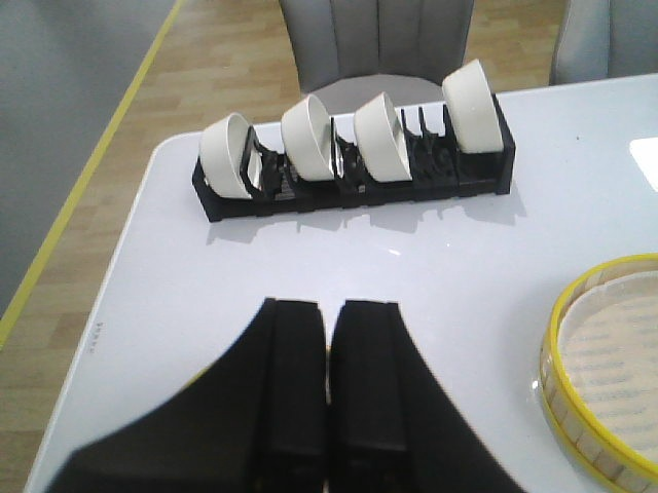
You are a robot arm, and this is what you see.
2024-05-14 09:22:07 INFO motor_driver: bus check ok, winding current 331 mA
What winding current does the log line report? 331 mA
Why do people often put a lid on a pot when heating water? A lid keeps heat and steam in, so the water boils sooner.
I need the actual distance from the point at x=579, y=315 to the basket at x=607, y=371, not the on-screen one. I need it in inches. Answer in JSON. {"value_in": 2.2}
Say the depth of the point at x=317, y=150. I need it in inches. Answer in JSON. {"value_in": 24.7}
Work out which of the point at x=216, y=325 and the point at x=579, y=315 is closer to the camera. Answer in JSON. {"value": "point at x=579, y=315"}
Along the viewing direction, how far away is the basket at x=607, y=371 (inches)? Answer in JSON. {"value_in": 17.5}
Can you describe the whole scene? A white table stands on a wood-look floor with a yellow stripe, and grey chair backs are behind it. A black rack holding white cups sits near the far edge, and a round, shallow container with a yellow rim is on the right. The dark gripper reaches in from the bottom and partly hides something yellow behind it.
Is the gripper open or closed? Closed, or very nearly so
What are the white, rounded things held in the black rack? White cups
